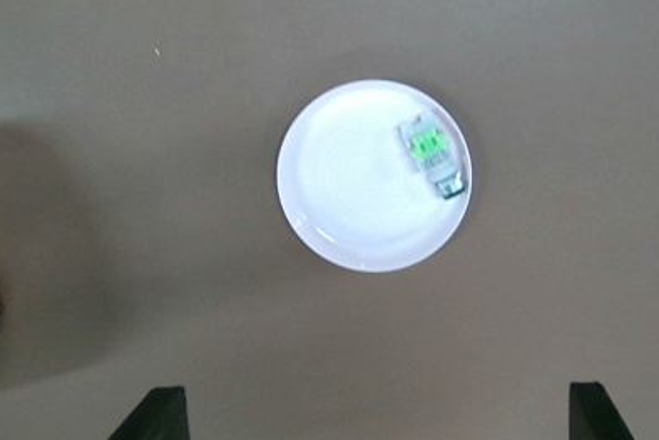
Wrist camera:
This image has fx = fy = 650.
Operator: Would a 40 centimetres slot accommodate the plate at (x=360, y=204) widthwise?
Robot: Yep
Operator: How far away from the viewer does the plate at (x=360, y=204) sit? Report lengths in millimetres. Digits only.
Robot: 632
